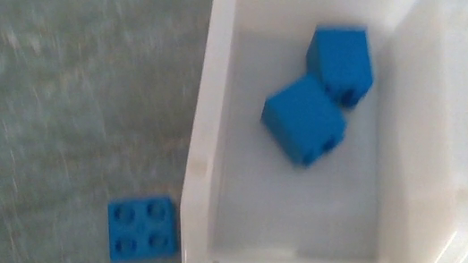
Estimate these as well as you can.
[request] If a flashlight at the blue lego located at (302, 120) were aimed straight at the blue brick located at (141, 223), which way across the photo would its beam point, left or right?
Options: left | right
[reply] left
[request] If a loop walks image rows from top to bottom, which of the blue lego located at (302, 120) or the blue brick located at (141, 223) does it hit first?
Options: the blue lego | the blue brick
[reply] the blue lego
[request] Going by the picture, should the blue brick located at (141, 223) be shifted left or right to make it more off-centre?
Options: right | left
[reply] left
